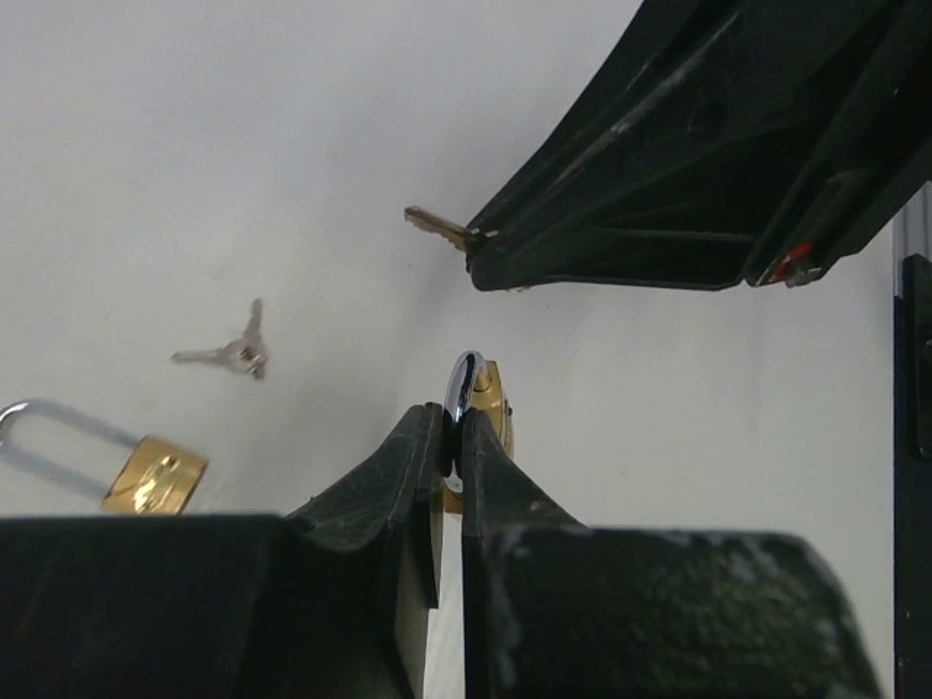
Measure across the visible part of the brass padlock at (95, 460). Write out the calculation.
True size: about 2.7 cm
Edge pixels: (84, 493), (108, 425)
Size in pixels = sqrt((108 - 84)^2 + (493 - 425)^2) = 72 px
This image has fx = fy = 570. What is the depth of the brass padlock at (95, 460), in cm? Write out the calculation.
Distance from the camera = focal length * true size / size in pixels = 570 * 2.7 / 72 = 21.4 cm
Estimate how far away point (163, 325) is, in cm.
24.5
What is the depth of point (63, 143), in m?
0.25
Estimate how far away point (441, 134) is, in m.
0.34
